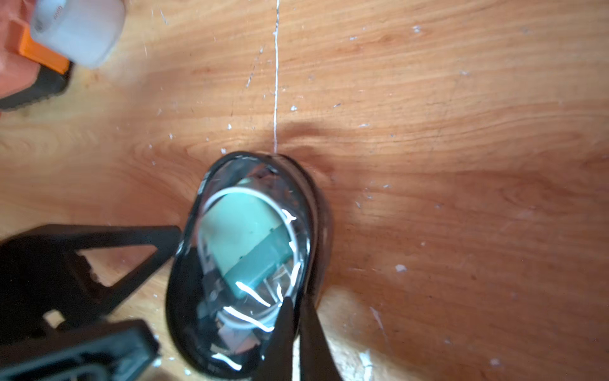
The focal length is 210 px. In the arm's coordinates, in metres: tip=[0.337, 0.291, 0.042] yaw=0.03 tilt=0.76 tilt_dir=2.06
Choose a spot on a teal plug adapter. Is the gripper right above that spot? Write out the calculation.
Teal plug adapter: pixel (240, 237)
Going straight down, the gripper lands at: (319, 291)
Offset right in the image: about -0.037 m
Offset up in the image: about 0.028 m
Image right, in the arm's axes = (cos(yaw), sin(yaw)) = (cos(0.03), sin(0.03)) = (1.000, 0.030)
Image up, in the arm's axes = (-sin(yaw), cos(yaw)) = (-0.030, 1.000)
Move = offset right * image right + offset up * image up = -0.037 * (1.000, 0.030) + 0.028 * (-0.030, 1.000) = (-0.038, 0.027) m
Target = tip + move = (0.337, 0.291) + (-0.038, 0.027) = (0.299, 0.318) m
Distance to move = sqrt((-0.038)^2 + 0.027^2) = 0.047 m
Lined up (within 0.02 m)? 0.047 >= 0.02, so no
